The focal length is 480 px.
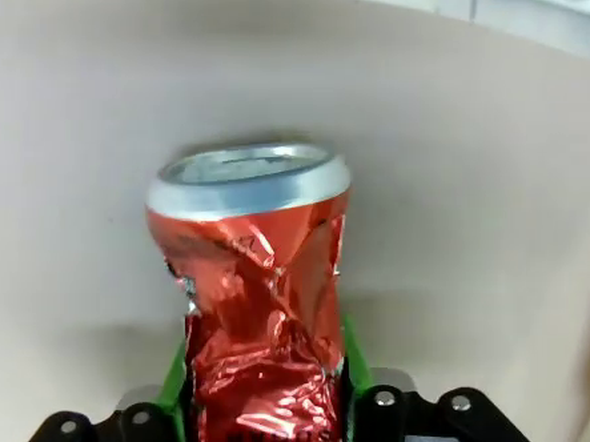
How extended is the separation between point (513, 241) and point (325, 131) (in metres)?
0.08

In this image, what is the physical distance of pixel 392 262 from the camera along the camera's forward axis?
0.16m

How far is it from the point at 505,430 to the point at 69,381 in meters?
0.14

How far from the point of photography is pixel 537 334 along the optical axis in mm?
171

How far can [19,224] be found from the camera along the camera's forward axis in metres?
0.14

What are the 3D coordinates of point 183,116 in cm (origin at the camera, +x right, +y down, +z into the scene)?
(-3.2, -3.1, 13.8)

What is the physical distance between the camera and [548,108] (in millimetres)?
151

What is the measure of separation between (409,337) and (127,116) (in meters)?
0.12

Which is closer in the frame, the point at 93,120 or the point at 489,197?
the point at 93,120

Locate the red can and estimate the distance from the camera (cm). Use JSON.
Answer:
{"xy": [256, 349], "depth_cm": 10.9}

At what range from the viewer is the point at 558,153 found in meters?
0.15

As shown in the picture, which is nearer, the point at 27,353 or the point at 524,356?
the point at 27,353

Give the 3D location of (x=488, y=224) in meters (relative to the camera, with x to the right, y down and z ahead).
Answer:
(0.066, 0.001, 0.158)

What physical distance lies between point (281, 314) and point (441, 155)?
0.255ft

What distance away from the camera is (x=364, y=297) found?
0.16m

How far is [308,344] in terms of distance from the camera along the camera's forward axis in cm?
11.1

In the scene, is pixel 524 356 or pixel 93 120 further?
pixel 524 356

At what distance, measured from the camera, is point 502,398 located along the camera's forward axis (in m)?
0.18
